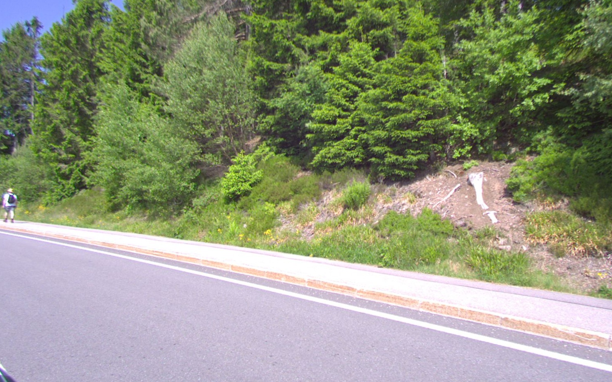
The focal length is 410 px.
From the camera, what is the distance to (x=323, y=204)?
11600 mm

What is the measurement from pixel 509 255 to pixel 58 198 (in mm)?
28631

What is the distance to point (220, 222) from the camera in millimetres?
12731

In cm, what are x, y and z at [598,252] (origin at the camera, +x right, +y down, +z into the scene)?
(496, 101, 665)

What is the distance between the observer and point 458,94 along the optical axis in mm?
10914

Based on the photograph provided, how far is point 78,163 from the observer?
2807 centimetres

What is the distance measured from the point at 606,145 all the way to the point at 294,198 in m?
7.73

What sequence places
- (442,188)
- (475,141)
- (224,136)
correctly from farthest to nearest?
1. (224,136)
2. (475,141)
3. (442,188)

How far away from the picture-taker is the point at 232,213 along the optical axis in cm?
1361

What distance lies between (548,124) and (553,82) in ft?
4.11

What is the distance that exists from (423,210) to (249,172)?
7.26 metres

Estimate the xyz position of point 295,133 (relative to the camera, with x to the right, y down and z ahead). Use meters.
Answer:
(-0.39, -2.11, 15.42)

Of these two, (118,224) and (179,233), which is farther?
(118,224)

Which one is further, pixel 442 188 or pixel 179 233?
pixel 179 233

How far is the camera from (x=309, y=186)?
1233 centimetres

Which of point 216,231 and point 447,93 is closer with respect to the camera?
point 447,93

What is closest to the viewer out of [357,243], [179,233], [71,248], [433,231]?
[433,231]

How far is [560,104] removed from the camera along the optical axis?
10.9m

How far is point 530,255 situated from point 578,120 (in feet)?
14.2

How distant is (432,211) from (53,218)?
2368 cm

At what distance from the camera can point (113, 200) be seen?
22.8 m

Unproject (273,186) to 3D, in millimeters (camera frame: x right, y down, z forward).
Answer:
(-994, -152, 13042)

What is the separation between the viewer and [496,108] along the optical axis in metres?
10.7
